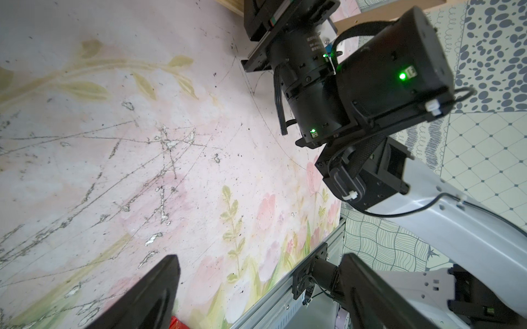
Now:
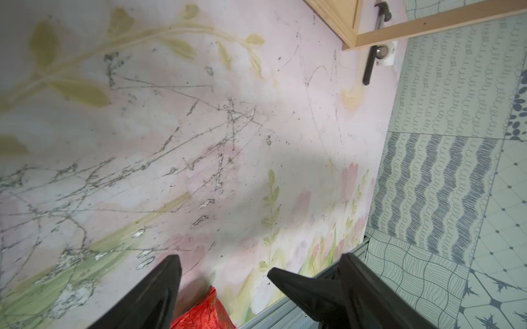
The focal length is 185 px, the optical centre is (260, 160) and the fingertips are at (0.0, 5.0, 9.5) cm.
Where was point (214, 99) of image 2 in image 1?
[141, 134]
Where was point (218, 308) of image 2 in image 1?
out of view
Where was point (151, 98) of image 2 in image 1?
[57, 151]
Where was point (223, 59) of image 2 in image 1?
[144, 90]
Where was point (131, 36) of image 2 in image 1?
[14, 91]
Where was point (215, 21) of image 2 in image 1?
[126, 52]
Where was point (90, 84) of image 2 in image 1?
out of view
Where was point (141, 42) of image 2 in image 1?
[29, 95]
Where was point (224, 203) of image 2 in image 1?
[175, 232]
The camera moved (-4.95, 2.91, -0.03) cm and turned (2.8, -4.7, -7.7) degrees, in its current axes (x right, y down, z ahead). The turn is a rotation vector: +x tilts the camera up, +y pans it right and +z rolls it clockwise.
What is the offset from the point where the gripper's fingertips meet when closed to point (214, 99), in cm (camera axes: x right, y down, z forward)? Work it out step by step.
Match in image 1: (141, 134)
Lens distortion: small
Corrected for the turn = (141, 134) rotated by (-2.8, 4.7, 7.7) degrees = (166, 130)
Parallax in x = 166 - 214 = -48 px
Pixels from centre = 166 - 260 = -94 px
Depth = (focal length × move right - pixels from centre × move ahead) / parallax = (185 × (-4.95) - (-94) × (-0.03)) / (-48) = (-915.75 - 2.82) / (-48) = -918.57 / (-48) = 19.1 cm
Right of the camera ≈ -4.7 cm
Down from the camera ≈ -5.9 cm
Offset = (right, down, depth) - fingertips = (-4.7, -5.9, 19.1) - (0.0, 5.0, 9.5) = (-4.7, -10.9, 9.6) cm
Between the fingers? no
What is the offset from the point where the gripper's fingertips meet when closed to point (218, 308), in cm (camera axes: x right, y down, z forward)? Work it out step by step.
Match in image 1: out of view, so can't triangulate
Depth by eye ≈ 21.2 cm
Right of the camera ≈ -4.8 cm
Down from the camera ≈ 15.9 cm
Offset = (right, down, depth) - fingertips = (-4.8, 15.9, 21.2) - (0.0, 5.0, 9.5) = (-4.8, 10.9, 11.7) cm
Between the fingers? no
